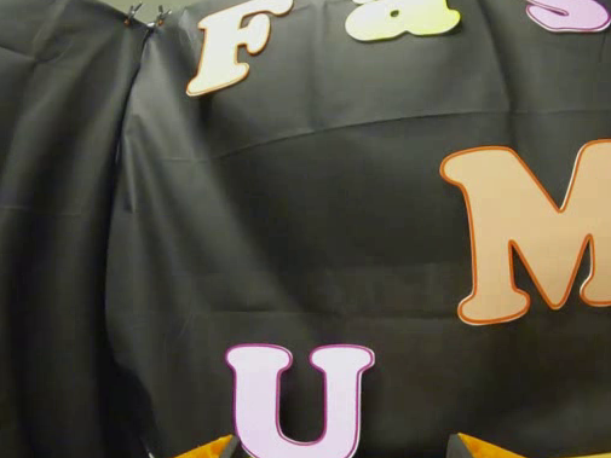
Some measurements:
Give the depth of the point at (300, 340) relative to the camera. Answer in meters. About 0.678 m from the camera.
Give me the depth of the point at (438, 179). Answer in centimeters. About 60.8 cm from the camera.
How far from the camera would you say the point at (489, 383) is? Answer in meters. 0.546 m.
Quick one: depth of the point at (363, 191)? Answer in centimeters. Around 65.1 cm.
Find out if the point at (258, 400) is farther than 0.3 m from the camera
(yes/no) yes
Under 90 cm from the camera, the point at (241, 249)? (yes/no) yes
